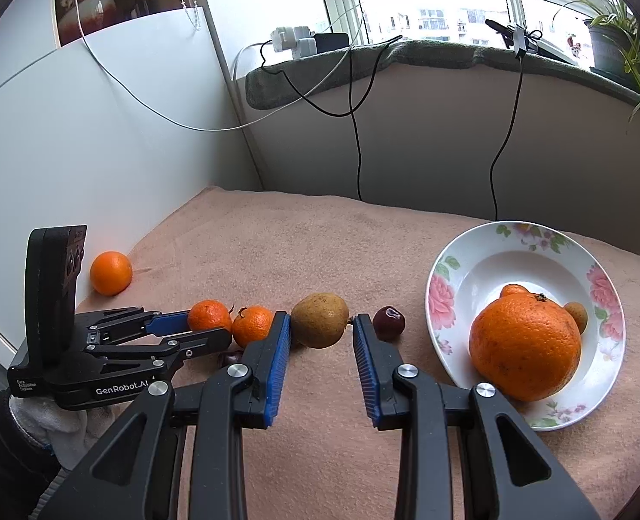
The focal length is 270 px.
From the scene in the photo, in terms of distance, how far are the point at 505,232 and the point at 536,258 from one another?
1.52 inches

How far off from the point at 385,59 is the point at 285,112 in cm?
21.8

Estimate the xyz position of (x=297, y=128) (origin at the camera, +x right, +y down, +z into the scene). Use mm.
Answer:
(-42, -244, 449)

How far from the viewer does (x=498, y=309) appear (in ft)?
0.383

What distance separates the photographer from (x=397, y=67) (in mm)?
293

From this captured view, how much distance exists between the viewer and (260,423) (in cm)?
6.5

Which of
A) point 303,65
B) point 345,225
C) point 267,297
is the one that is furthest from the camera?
point 303,65

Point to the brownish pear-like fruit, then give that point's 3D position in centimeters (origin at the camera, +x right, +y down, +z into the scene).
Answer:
[319, 320], at (0.0, 2.6, 11.3)

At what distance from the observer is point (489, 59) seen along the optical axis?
217mm

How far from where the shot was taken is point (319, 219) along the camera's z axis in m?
0.310

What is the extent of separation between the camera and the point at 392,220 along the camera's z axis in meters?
0.284

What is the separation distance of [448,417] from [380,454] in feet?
0.303

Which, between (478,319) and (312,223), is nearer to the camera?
(478,319)

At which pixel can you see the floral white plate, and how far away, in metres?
(458,278), 0.185 metres

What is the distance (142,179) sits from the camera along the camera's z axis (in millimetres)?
356

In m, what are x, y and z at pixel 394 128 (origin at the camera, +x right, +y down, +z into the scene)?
(0.115, -0.202, 0.361)

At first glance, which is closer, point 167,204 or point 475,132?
point 475,132

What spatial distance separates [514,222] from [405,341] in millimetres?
147

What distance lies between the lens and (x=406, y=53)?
26.9 cm

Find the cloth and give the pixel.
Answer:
[360, 249]

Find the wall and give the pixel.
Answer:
[52, 161]
